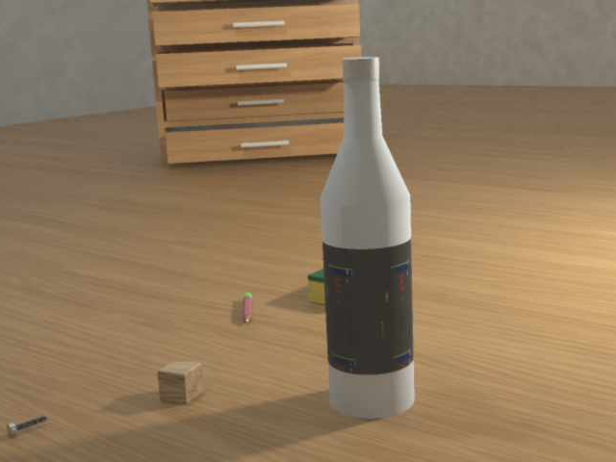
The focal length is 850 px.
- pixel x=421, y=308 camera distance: 99.7 cm
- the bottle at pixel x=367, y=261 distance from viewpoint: 69.3 cm
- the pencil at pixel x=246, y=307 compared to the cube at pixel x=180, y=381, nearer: the cube
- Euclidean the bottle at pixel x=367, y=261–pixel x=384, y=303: 4.0 cm
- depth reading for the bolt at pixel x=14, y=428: 72.6 cm
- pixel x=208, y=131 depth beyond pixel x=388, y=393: 134.6 cm
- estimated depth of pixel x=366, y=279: 69.7 cm
